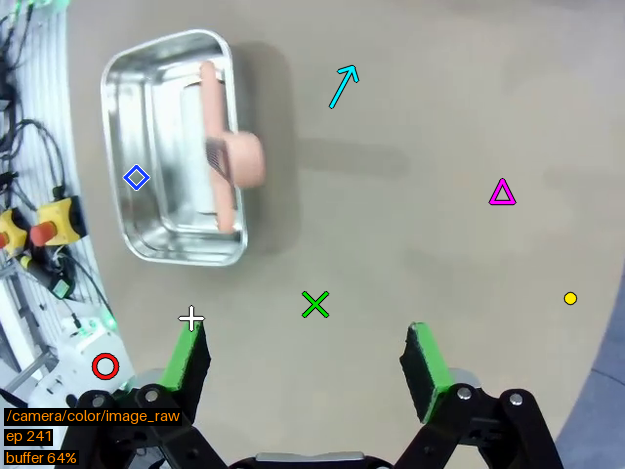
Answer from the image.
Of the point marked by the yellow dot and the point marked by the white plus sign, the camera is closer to the point marked by the yellow dot.
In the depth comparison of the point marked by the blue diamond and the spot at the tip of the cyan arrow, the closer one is the spot at the tip of the cyan arrow.
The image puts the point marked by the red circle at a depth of 585 mm.
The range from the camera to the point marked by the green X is 336 mm.
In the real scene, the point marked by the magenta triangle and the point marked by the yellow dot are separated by 135 mm, point to point.
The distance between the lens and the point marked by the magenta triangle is 262 mm.
